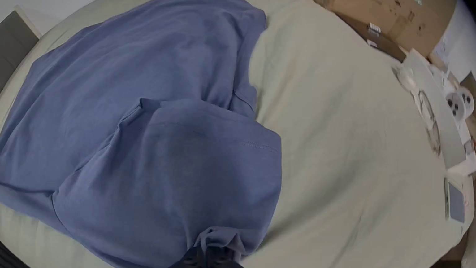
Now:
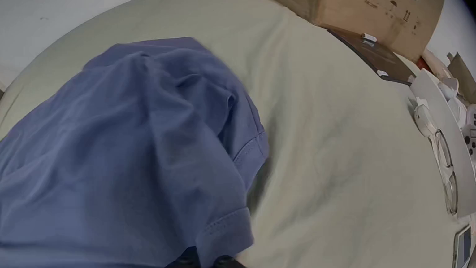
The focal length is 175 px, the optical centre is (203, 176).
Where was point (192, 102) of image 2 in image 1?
[229, 22]
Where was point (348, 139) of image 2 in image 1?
[326, 54]
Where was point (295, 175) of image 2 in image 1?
[287, 56]
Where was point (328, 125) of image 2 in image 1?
[313, 45]
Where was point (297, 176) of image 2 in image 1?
[289, 56]
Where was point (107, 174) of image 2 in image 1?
[169, 46]
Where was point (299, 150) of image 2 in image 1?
[291, 48]
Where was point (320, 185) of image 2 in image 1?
[303, 63]
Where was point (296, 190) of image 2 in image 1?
[287, 61]
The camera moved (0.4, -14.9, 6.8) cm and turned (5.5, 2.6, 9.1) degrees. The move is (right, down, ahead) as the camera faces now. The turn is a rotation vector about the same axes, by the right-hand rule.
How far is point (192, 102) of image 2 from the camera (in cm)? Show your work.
In image 1: (229, 22)
Lens distortion: too large to triangulate
Depth ~ 15.1 cm
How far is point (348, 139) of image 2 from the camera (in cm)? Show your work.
In image 1: (326, 54)
Lens distortion: too large to triangulate
Depth ~ 12.7 cm
